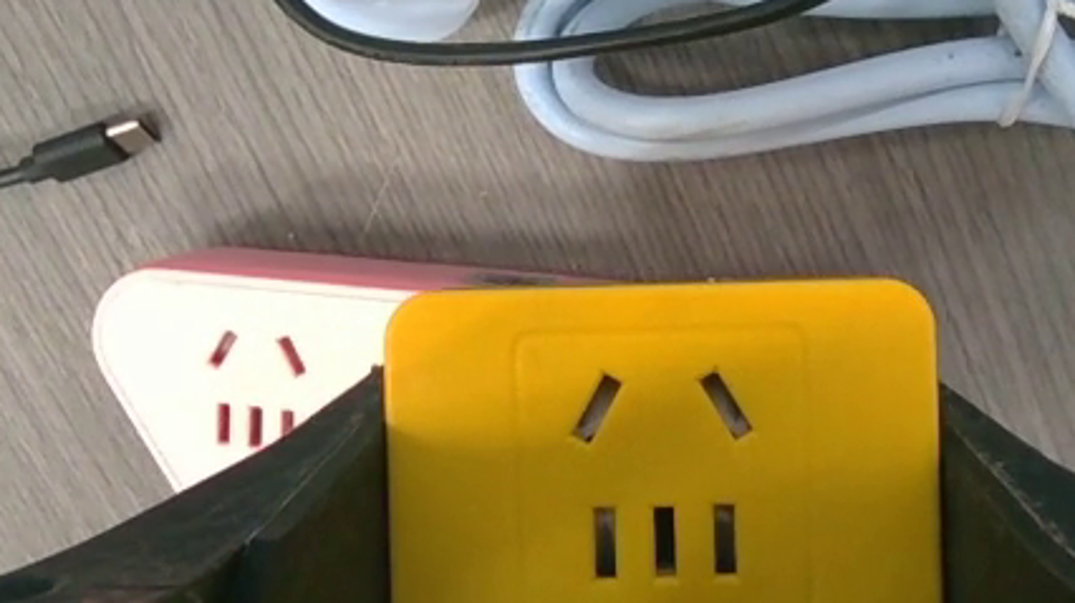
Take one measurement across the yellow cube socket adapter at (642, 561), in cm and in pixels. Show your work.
Actual size ≈ 5.7 cm
Endpoints: (392, 568), (936, 554)
Apparent size = √((936 - 392)² + (568 - 554)²) = 544 px
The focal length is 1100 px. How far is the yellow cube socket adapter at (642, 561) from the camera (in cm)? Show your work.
Distance = focal length × actual size / apparent size = 1100 × 5.7 / 544 = 11.5 cm
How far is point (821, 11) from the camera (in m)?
0.18
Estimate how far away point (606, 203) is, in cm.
21.6
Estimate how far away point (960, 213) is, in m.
0.21
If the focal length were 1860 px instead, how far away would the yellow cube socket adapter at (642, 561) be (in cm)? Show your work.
Distance = focal length × actual size / apparent size = 1860 × 5.7 / 544 = 19.5 cm
